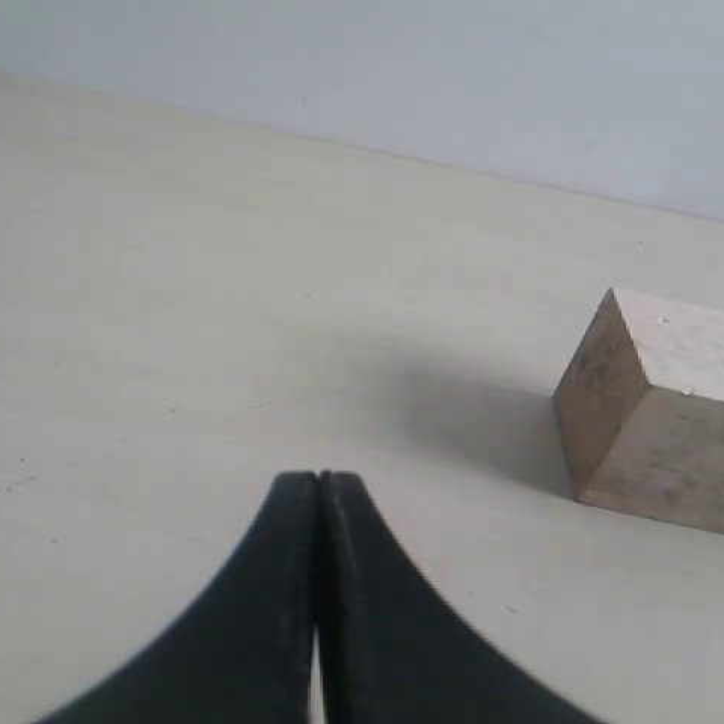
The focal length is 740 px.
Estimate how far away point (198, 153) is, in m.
0.607
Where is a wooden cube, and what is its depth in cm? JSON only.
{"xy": [679, 400], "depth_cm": 31.0}
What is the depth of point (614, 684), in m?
0.281
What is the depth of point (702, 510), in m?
0.346
